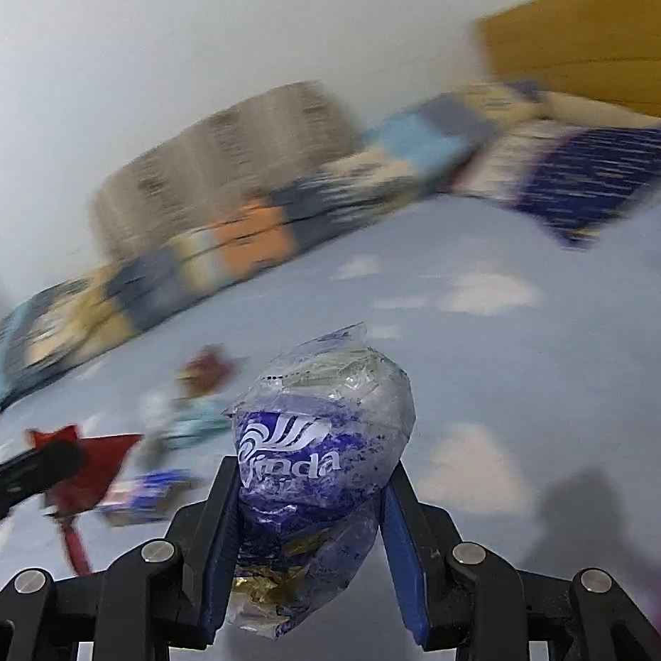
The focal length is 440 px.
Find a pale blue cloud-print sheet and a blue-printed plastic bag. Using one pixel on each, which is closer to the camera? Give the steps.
Pale blue cloud-print sheet: at (621, 403), depth ≈ 29.3 cm
Blue-printed plastic bag: at (321, 429), depth ≈ 10.6 cm
Depths: 10.6 < 29.3
Closer: blue-printed plastic bag
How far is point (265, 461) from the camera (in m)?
0.104
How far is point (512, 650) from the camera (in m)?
0.049
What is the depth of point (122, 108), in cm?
111.3
